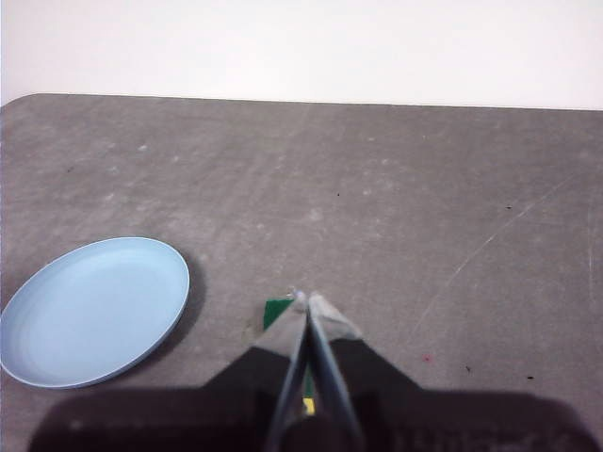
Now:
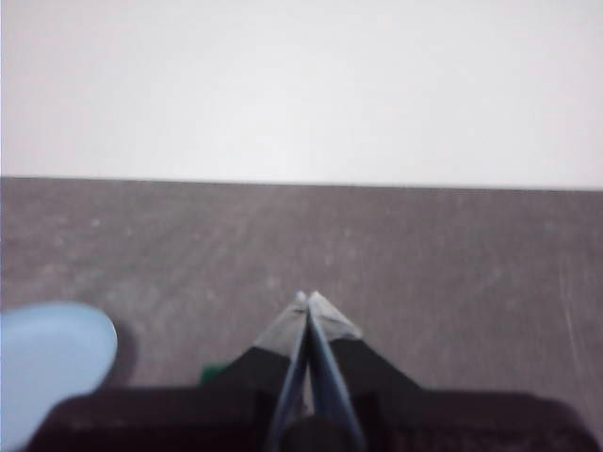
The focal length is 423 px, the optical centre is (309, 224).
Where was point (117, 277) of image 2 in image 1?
[174, 207]
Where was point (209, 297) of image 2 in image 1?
[260, 228]
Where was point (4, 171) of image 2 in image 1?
[41, 88]
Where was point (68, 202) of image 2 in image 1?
[111, 124]
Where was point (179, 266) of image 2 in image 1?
[228, 196]
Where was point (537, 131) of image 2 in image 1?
[587, 49]
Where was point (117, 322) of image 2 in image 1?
[183, 252]
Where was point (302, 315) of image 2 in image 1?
on the gripper
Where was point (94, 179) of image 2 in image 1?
[130, 96]
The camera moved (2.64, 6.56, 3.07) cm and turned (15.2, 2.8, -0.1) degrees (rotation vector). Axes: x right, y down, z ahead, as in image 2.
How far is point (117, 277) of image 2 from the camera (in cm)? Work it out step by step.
In image 1: (174, 207)
Lens distortion: small
Corrected for the turn = (174, 207) rotated by (-15.2, -2.8, 0.1) degrees = (147, 321)
Disparity in y = 321 − 277 = 44 px
Pixels from centre = 321 − 224 = 97 px
Depth = (focal length × move down − pixels from centre × move ahead) / disparity = (423 × 6.56 − 97 × 3.07) / 44 = (2774.88 − 297.79) / 44 = 2477.09 / 44 = 56.3 cm
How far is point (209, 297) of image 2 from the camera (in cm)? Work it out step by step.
In image 1: (260, 228)
Lens distortion: small
Corrected for the turn = (260, 228) rotated by (-15.2, -2.8, 0.1) degrees = (236, 344)
Disparity in y = 344 − 297 = 47 px
Pixels from centre = 344 − 224 = 120 px
Depth = (focal length × move down − pixels from centre × move ahead) / disparity = (423 × 6.56 − 120 × 3.07) / 47 = (2774.88 − 368.4) / 47 = 2406.48 / 47 = 51.2 cm
